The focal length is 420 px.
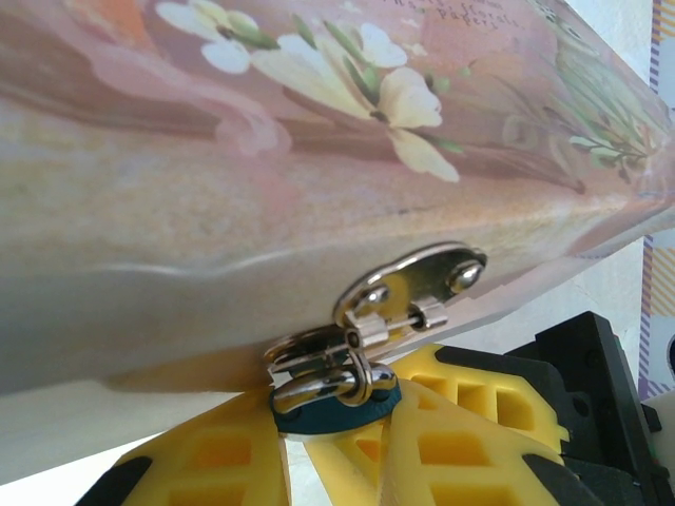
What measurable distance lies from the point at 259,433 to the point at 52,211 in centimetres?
5.2

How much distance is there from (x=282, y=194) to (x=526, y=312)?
357 mm

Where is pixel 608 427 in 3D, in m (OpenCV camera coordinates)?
(0.073, 0.046, 0.108)

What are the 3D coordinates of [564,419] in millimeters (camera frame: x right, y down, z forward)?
(62, 43, 108)

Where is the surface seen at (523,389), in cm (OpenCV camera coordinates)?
(5.1, 3.6, 11.0)

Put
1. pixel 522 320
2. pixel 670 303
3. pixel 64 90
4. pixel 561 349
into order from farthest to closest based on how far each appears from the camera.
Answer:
1. pixel 670 303
2. pixel 522 320
3. pixel 561 349
4. pixel 64 90

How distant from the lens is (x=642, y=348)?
1.767 ft

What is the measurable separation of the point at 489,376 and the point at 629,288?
456mm

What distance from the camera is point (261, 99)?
46 mm

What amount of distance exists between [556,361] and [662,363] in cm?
53.7

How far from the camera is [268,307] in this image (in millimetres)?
49

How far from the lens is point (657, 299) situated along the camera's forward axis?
528 mm

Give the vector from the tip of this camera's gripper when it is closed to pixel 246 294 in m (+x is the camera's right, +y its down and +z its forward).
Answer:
(-0.010, -0.031, -0.048)

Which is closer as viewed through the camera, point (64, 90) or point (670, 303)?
point (64, 90)

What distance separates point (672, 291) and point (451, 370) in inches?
22.32

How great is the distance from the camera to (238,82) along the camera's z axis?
4.6cm

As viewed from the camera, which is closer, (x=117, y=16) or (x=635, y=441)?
(x=117, y=16)

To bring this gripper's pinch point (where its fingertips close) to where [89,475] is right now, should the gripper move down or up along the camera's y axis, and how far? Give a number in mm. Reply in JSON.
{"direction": "down", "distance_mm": 59}

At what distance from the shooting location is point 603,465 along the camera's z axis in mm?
102

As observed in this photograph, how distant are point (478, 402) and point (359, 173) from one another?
0.084m

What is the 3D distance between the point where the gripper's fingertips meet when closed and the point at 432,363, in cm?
3.4

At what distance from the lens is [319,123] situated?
4.9 centimetres

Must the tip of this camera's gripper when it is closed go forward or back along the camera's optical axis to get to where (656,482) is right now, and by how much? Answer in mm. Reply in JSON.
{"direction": "forward", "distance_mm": 19}

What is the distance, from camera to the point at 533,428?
4.03 inches

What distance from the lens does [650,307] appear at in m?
0.535

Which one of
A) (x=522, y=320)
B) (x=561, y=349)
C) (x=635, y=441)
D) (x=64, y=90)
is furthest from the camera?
(x=522, y=320)

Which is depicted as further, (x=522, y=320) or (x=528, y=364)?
(x=522, y=320)
